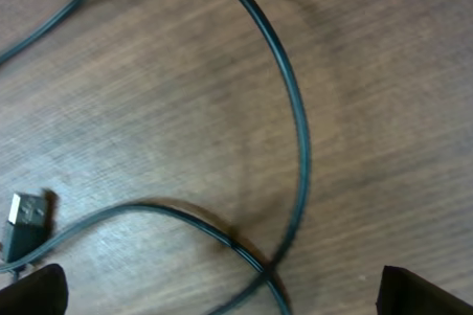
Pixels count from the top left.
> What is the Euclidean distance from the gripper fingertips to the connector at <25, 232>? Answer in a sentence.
Distance is 10.4 cm.
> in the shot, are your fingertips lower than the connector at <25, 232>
Yes.
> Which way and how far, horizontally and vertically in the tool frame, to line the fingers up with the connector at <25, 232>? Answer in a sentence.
It's 8.9 cm left and 2.0 cm down in the gripper's frame.
